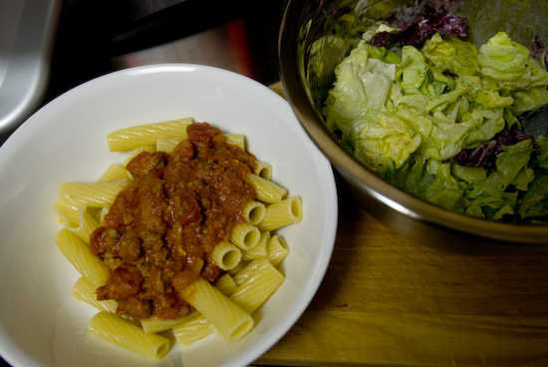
Query: How far back from the lens is the meat sauce near (171, 222)?
Result: The meat sauce near (171, 222) sits about 32.6 centimeters away.
Query: How far back from the lens is the cooked pasta tube near (145, 134)?
Result: The cooked pasta tube near (145, 134) sits about 36.6 centimeters away.
Query: How far back from the lens is the green lettuce leaf near (451, 55)?
Result: The green lettuce leaf near (451, 55) sits about 38.2 centimeters away.
